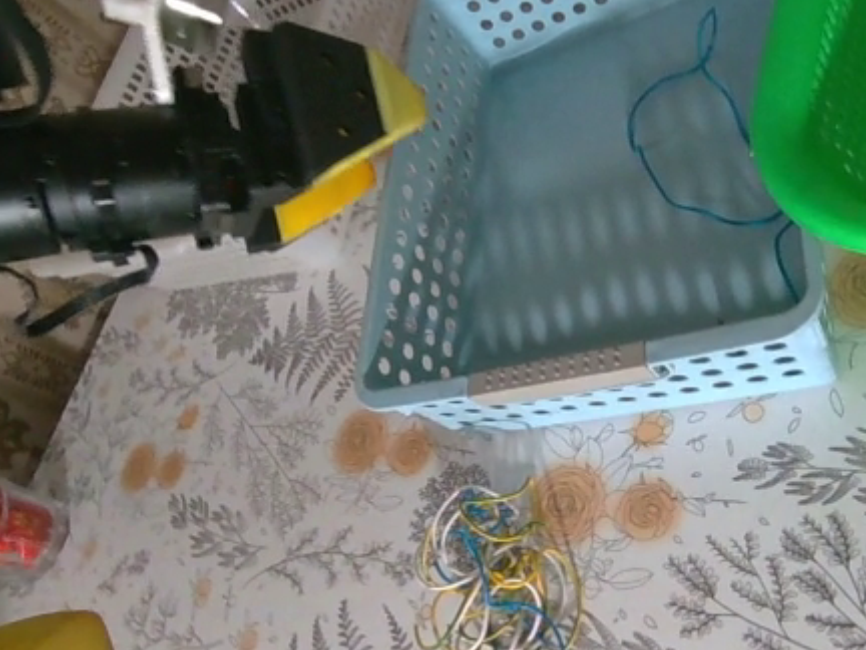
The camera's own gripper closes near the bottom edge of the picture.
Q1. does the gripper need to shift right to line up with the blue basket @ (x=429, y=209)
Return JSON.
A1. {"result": false}

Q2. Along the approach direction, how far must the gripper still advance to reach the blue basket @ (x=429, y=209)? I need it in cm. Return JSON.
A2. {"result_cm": 37.8}

